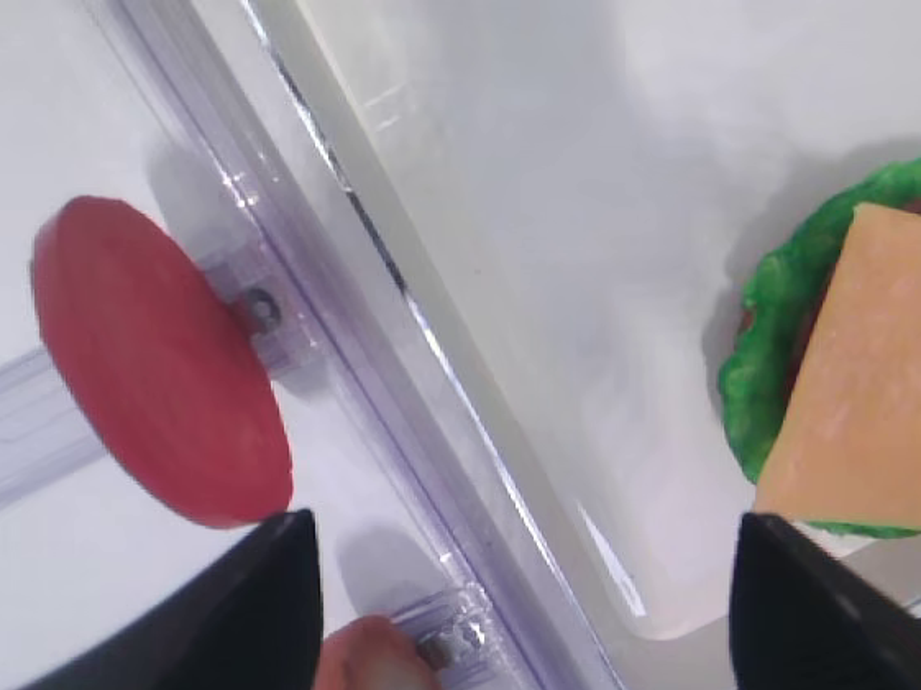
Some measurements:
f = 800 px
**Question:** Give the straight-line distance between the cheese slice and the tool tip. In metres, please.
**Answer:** 0.137 metres.

